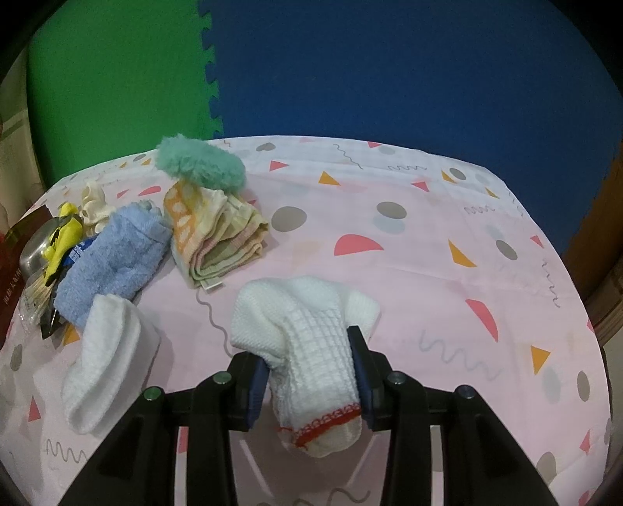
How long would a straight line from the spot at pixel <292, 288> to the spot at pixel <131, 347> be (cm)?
9.2
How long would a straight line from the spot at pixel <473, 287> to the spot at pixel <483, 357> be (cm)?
6.3
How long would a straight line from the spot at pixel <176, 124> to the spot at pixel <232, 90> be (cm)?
14.2
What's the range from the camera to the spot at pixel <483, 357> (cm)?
11.9
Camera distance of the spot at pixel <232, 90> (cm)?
32.5
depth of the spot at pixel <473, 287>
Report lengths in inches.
6.3
